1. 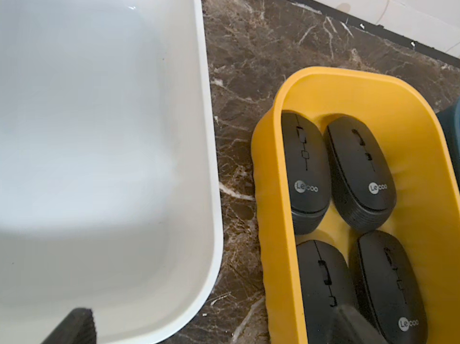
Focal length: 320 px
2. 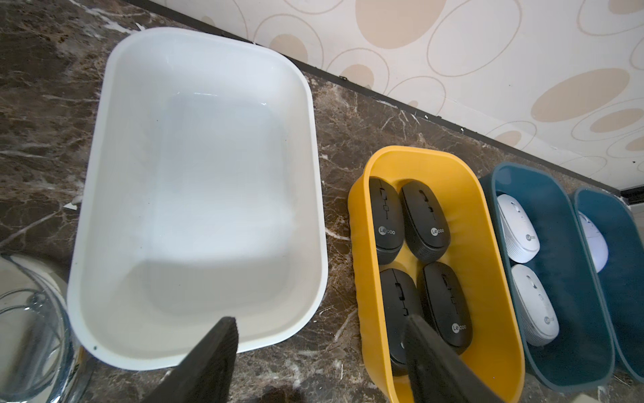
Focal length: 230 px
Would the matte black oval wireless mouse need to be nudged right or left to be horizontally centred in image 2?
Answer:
left
